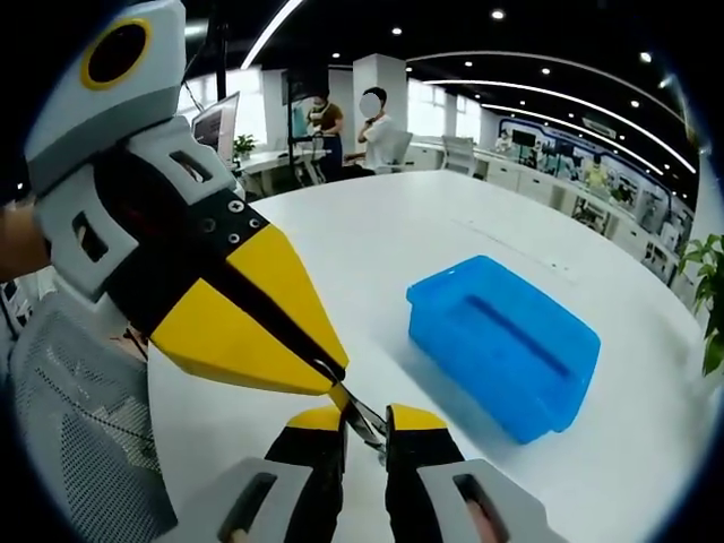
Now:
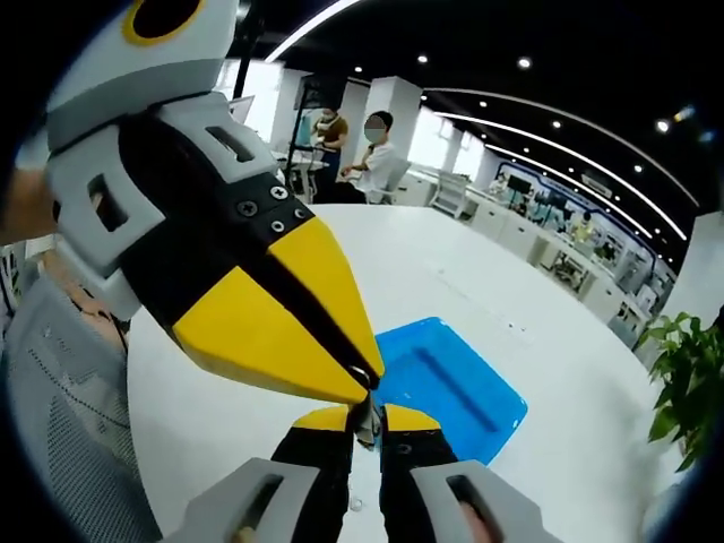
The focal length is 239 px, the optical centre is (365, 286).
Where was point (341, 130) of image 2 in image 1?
[335, 116]
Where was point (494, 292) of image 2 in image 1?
[529, 236]
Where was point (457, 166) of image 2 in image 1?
[459, 130]
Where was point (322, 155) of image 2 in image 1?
[323, 142]
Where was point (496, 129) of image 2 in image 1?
[487, 87]
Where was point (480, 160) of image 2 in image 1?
[479, 120]
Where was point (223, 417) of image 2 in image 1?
[259, 411]
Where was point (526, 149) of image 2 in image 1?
[522, 102]
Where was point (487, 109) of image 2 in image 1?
[473, 68]
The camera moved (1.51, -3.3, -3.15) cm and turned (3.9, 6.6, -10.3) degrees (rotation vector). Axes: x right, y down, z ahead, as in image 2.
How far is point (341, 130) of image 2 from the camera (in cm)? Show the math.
In image 1: (335, 116)
Lens distortion: too large to triangulate
Depth by eye: about 203.2 cm
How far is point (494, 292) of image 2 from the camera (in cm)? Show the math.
In image 1: (529, 236)
Lens distortion: too large to triangulate
Depth by eye: about 50.8 cm
